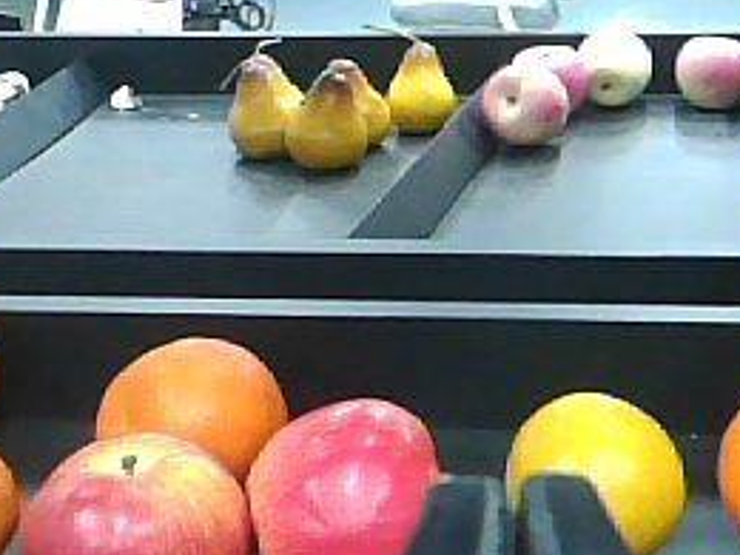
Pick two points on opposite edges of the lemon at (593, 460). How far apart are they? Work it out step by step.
True span ≈ 8.2 cm
Edges: (518, 428), (685, 500)
Span in the image = sqrt((685 - 518)^2 + (500 - 428)^2) = 182 px
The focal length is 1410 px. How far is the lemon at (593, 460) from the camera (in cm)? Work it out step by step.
Depth = focal length * true span / span in the image = 1410 * 8.2 / 182 = 63.5 cm
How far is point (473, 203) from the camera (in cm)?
119.4
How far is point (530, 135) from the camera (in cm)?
131.6
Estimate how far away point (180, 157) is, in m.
1.341
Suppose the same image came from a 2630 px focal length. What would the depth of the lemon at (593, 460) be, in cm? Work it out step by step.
Depth = focal length * true span / span in the image = 2630 * 8.2 / 182 = 118.5 cm
